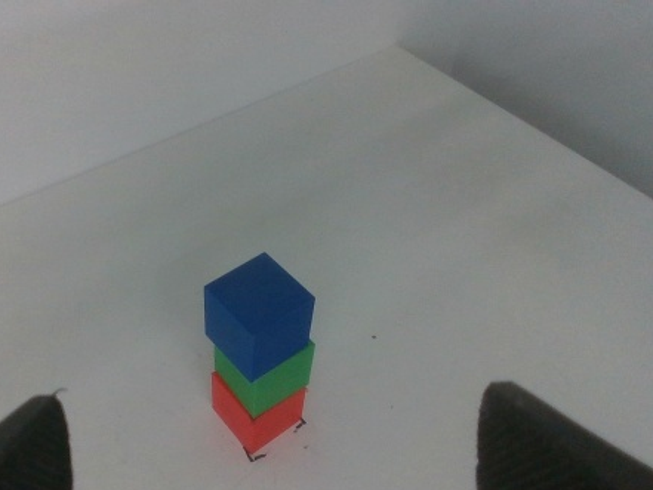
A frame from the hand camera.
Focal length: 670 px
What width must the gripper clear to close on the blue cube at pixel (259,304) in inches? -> 2.6 inches
